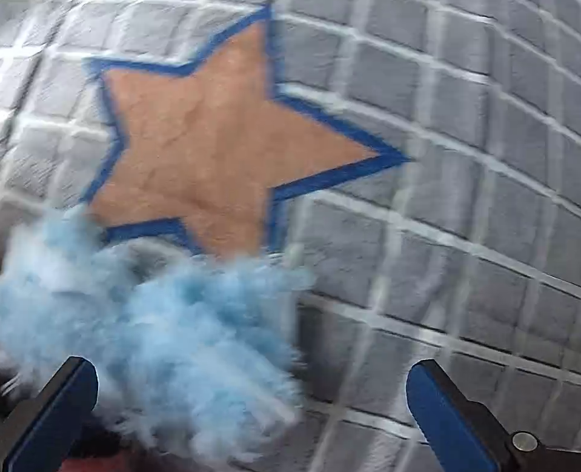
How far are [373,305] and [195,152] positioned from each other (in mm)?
108

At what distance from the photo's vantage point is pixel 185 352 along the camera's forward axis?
0.132 m

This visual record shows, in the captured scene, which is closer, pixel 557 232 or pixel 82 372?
pixel 82 372

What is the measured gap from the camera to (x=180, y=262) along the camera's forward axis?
0.531ft

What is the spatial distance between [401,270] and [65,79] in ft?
0.685

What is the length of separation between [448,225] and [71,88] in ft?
0.696

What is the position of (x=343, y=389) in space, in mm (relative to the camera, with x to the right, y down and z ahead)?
(25, 68, 158)

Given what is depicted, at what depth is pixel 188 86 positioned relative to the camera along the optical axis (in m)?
0.173

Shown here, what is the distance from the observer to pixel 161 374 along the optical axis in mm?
131

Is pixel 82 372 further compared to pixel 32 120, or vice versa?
pixel 32 120

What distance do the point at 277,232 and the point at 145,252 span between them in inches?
2.44

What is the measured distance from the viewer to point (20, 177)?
0.168 meters

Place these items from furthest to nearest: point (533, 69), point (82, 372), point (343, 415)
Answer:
point (533, 69), point (343, 415), point (82, 372)

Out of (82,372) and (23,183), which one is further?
(23,183)

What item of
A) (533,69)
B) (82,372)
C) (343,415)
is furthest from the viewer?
(533,69)

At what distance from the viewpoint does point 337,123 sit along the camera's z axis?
0.171m

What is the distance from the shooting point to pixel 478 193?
0.549 ft

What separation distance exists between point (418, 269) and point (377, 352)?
0.137ft

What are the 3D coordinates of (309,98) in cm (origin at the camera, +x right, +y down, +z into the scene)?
(1.0, -6.7, 17.3)

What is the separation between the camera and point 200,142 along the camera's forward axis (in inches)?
6.70

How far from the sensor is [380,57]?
0.577ft

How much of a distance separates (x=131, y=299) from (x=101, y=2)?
184 mm

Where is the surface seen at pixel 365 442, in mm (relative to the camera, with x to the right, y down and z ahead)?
(37, 96, 154)
